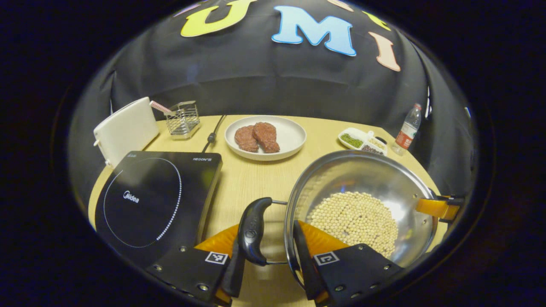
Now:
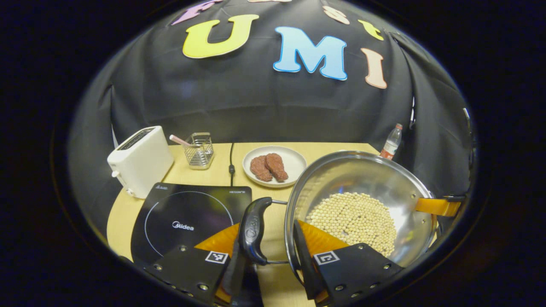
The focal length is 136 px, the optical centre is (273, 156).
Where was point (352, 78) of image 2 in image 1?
[361, 55]
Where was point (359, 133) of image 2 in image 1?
[371, 114]
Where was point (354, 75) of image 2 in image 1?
[363, 53]
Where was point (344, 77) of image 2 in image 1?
[353, 53]
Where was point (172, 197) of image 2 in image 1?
[139, 163]
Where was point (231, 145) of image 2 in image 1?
[222, 116]
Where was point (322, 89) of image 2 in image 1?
[327, 62]
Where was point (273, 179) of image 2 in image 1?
[259, 149]
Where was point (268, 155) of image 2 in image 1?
[259, 123]
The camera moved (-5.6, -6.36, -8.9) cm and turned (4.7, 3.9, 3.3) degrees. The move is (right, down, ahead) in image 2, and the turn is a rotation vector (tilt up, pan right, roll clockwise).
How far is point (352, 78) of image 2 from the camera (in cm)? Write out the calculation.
In image 1: (361, 55)
Lens distortion: too large to triangulate
Depth by eye ≈ 49.7 cm
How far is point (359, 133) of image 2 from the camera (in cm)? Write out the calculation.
In image 1: (371, 114)
Lens distortion: too large to triangulate
Depth by eye ≈ 70.4 cm
